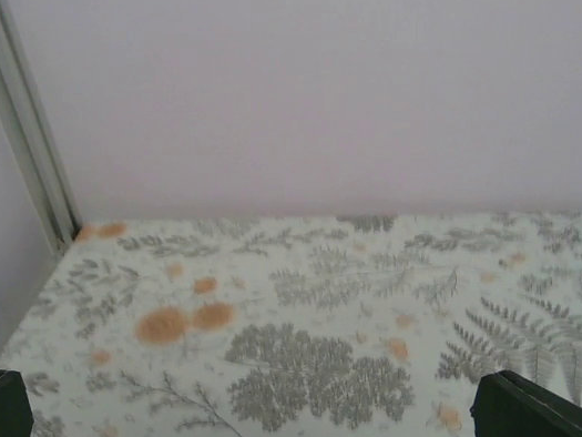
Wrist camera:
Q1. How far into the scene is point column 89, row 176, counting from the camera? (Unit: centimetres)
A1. 48.8 centimetres

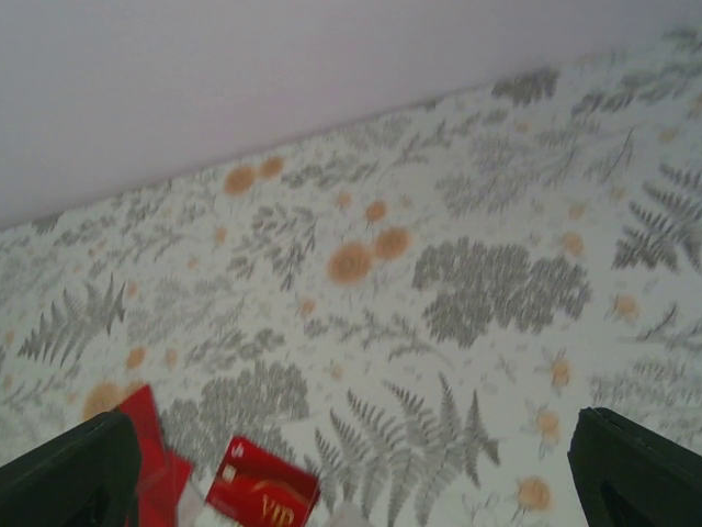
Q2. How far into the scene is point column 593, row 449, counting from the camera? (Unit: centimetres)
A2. 8.6 centimetres

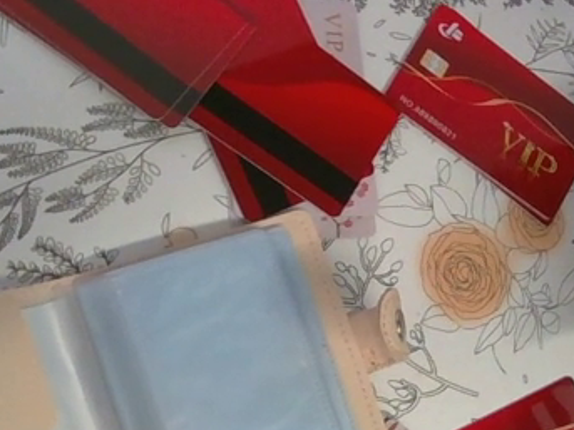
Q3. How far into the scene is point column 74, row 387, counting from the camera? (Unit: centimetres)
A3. 22.0 centimetres

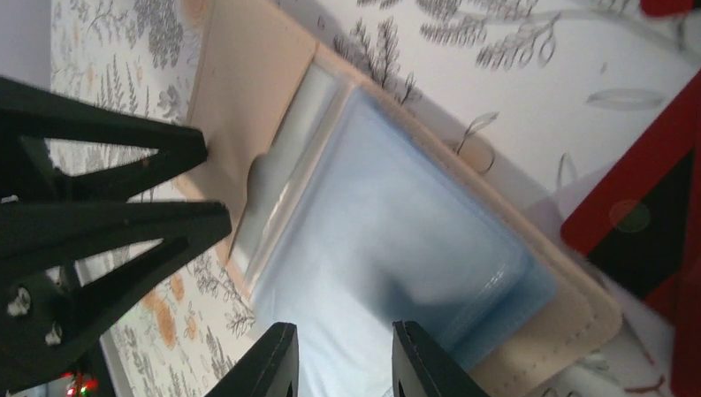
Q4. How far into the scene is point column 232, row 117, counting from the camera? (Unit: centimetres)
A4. 14.8 centimetres

